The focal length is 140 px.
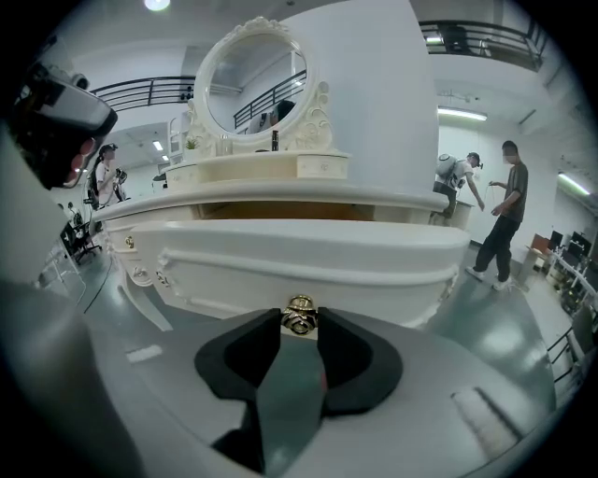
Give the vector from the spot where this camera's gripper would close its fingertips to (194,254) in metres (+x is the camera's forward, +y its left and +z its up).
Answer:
(0.004, 0.086, 0.039)

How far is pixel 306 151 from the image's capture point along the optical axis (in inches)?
15.91

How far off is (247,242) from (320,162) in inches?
16.37

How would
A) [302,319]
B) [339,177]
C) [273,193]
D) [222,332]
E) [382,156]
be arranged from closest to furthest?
1. [222,332]
2. [302,319]
3. [273,193]
4. [339,177]
5. [382,156]

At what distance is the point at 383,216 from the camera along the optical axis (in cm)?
23.8

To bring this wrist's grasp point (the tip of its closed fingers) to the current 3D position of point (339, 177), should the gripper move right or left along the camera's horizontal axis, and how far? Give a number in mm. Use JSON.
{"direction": "right", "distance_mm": 145}

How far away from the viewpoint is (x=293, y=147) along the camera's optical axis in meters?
0.498

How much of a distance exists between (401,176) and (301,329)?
2.341ft

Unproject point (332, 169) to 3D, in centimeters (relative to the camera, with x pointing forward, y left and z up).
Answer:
(42.4, -10.9, 22.6)

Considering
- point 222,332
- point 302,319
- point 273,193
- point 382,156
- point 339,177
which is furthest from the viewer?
point 382,156

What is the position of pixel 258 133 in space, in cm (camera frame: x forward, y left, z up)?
(47.2, 15.9, 41.7)

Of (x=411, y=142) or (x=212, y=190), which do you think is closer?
(x=212, y=190)

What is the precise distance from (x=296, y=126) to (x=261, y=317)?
615 millimetres

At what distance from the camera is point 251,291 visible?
0.113 m

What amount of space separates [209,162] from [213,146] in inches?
4.81

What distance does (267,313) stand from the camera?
9.5cm

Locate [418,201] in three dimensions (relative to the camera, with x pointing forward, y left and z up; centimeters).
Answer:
(18.8, -19.7, 6.3)

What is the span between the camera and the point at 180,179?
43.1 centimetres

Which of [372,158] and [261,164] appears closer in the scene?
[261,164]

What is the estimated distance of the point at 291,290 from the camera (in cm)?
10.8

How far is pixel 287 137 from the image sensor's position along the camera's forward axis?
480 millimetres

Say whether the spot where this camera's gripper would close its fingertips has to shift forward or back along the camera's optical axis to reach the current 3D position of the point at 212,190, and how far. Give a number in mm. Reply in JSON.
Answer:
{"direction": "forward", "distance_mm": 86}

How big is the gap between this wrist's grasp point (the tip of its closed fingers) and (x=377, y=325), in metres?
0.066

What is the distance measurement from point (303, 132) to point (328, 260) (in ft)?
1.864

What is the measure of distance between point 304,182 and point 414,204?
0.186 m

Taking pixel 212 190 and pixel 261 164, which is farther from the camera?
pixel 261 164

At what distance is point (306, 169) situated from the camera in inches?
17.06
